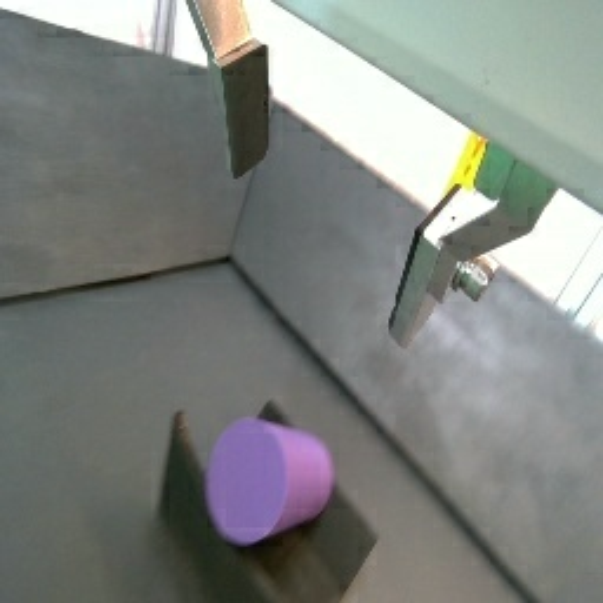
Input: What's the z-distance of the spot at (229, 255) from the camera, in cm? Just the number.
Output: 52
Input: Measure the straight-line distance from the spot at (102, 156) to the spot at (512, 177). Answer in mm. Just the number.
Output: 421
